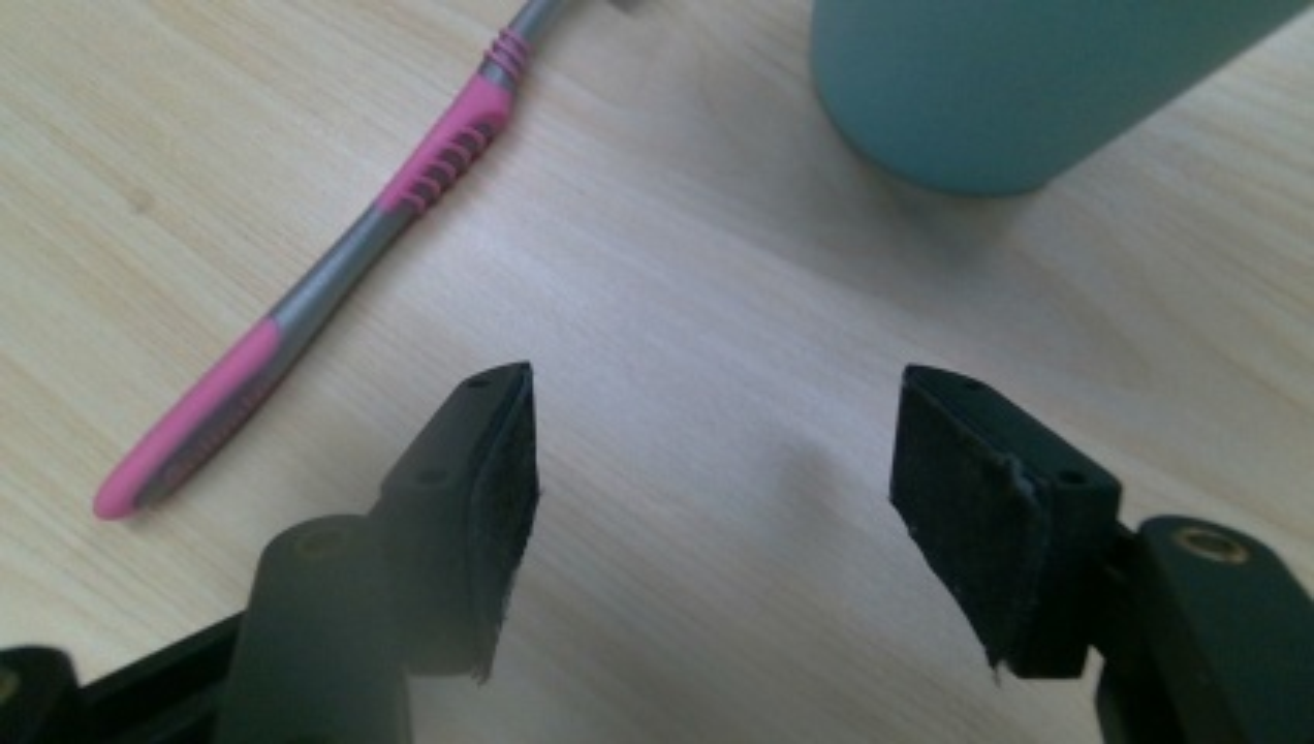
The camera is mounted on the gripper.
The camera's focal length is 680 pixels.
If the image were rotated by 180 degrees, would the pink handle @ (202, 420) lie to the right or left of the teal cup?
right

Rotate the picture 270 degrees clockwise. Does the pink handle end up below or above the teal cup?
below

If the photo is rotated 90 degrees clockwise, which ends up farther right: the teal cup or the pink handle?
the teal cup

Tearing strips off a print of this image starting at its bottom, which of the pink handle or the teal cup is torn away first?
the pink handle

